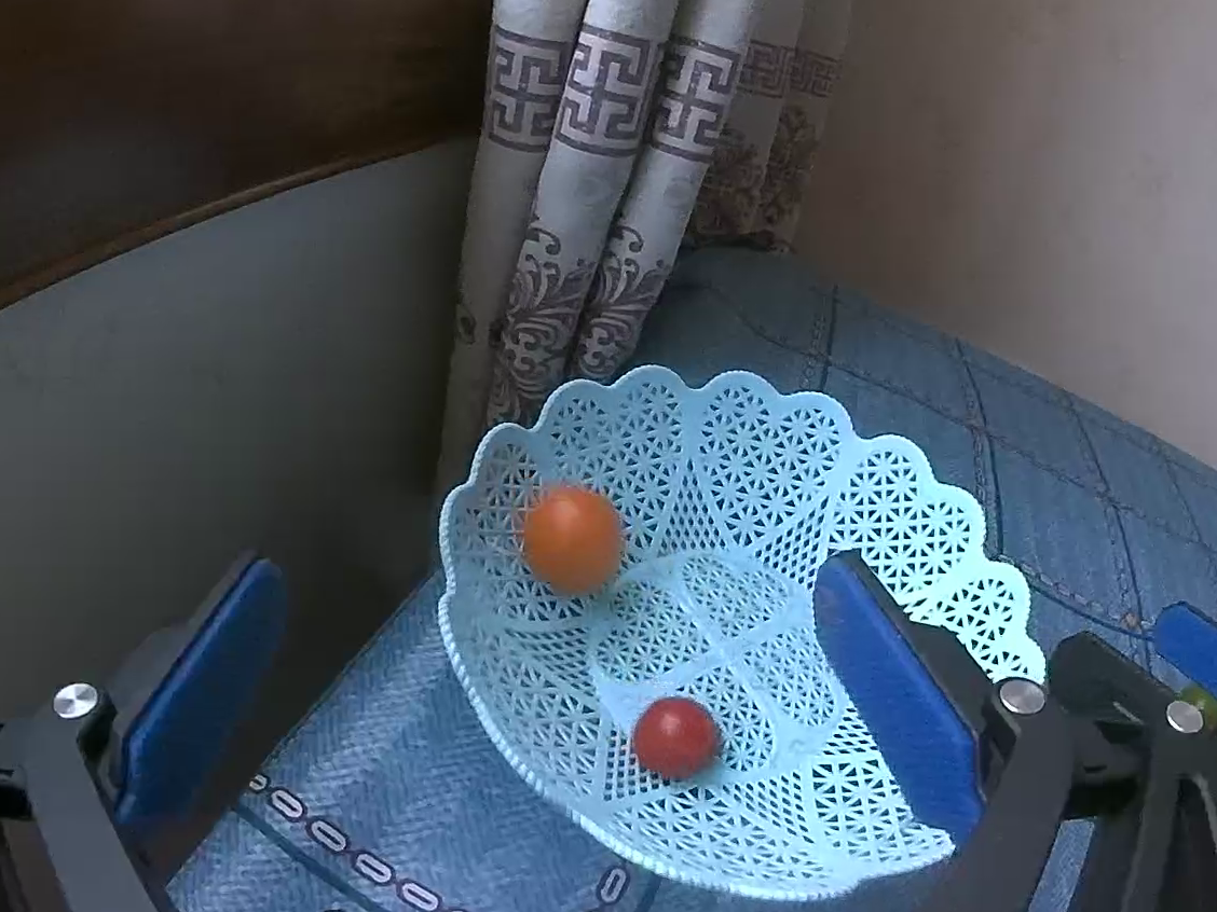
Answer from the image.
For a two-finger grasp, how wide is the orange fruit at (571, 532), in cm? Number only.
3.4
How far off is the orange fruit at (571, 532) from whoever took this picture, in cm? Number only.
21.7
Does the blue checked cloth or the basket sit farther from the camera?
basket
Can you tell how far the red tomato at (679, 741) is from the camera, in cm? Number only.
17.9
